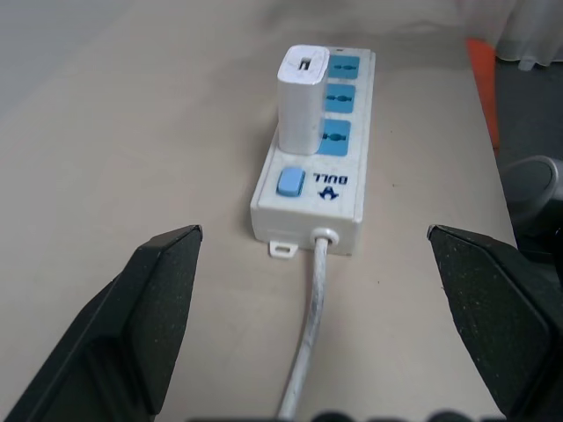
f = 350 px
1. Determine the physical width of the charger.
22 mm.
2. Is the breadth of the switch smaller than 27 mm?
Yes.
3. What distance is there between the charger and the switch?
39 mm.
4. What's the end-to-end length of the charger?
56 mm.
